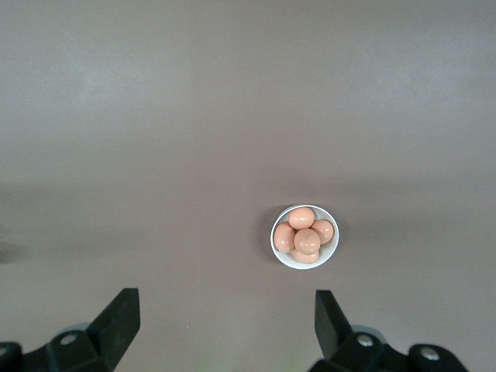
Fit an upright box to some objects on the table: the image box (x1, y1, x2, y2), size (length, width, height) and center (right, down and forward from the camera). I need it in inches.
white bowl: [270, 205, 339, 270], [4.5, 4.2, 1.7], [4.0, 3.5, 21.1] in

